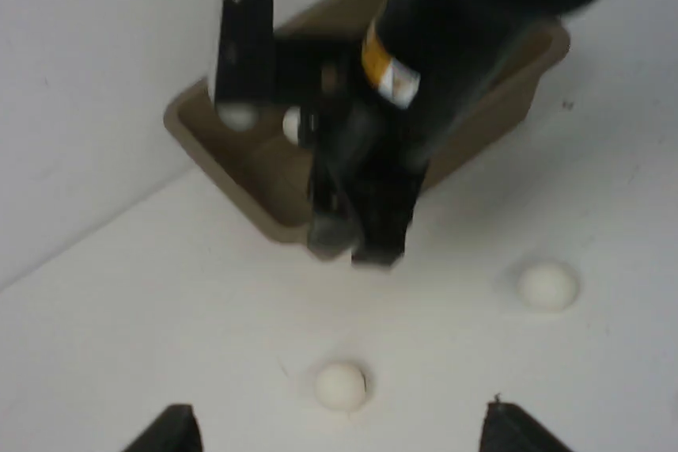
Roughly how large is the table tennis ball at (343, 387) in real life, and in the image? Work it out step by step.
Physical size ≈ 4.1 cm
Endpoints: (314, 387), (366, 387)
Size in the image = 366 - 314 = 52 px
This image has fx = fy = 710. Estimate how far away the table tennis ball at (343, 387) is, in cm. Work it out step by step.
Depth = focal length · physical size / size in the image = 710 · 4.1 / 52 = 56.0 cm
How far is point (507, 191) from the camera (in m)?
0.623
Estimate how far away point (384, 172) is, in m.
0.357
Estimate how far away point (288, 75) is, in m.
0.322
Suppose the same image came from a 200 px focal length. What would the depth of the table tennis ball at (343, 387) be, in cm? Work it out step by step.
Depth = focal length · physical size / size in the image = 200 · 4.1 / 52 = 15.8 cm
